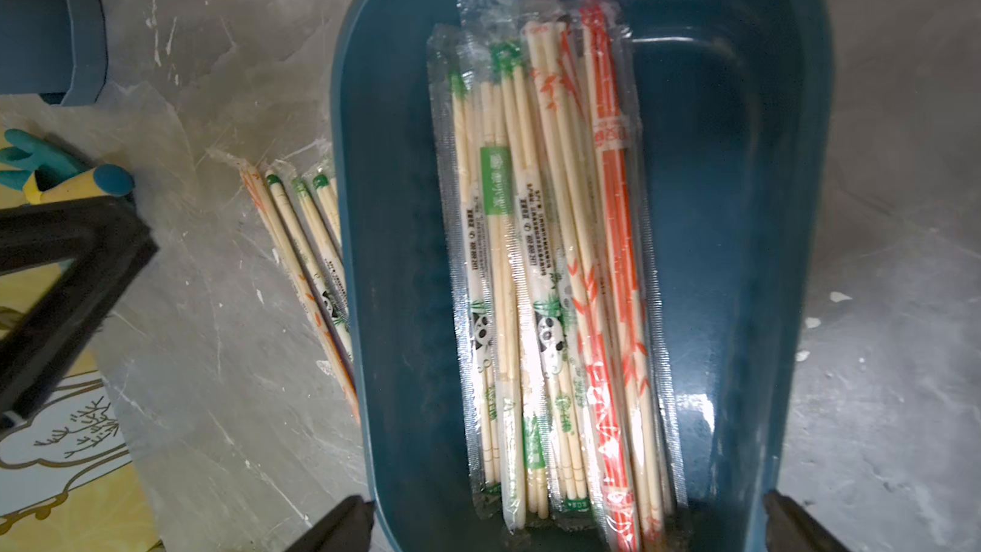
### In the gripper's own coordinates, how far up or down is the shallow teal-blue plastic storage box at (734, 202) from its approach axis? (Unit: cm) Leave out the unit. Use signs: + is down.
-4.2

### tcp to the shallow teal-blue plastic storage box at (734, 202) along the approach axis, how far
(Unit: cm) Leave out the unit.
9.9

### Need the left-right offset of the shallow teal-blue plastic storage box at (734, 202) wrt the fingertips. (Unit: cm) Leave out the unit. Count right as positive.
7.2

